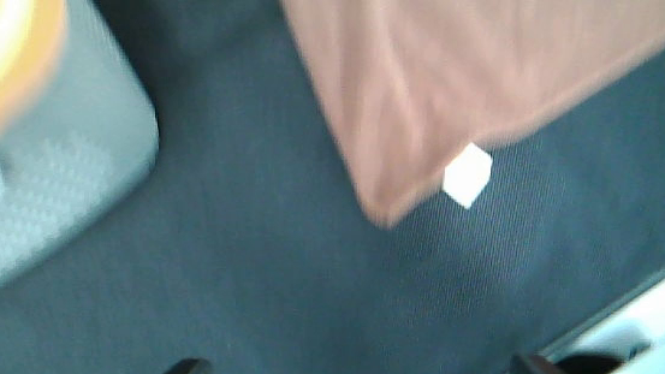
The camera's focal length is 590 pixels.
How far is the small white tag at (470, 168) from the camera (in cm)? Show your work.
Actual size ≈ 3.8 cm
Edge pixels: (451, 196), (484, 150)
Size in the image = √((484 - 451)² + (196 - 150)²) = 57 px
Depth = focal length × actual size / size in the image = 590 × 3.8 / 57 = 39.3 cm
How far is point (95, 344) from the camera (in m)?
0.375
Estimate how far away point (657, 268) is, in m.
0.395
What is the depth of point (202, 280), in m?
0.382
